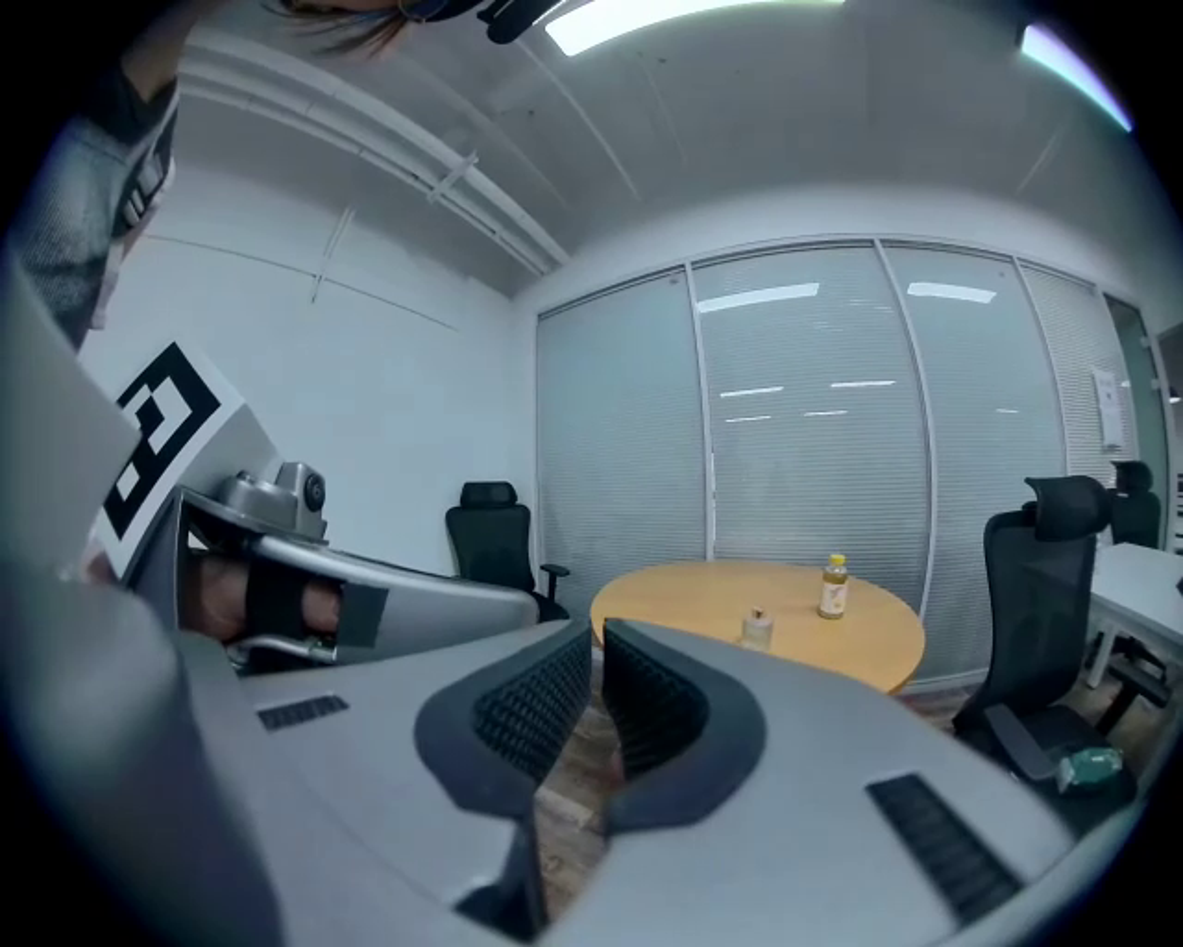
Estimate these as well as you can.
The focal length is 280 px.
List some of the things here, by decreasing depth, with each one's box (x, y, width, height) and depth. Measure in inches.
- black office chair: [445, 481, 124, 140]; 62.8 in
- bottle with yellow cap: [819, 553, 29, 67]; 22.4 in
- small glass jar: [739, 609, 34, 44]; 20.0 in

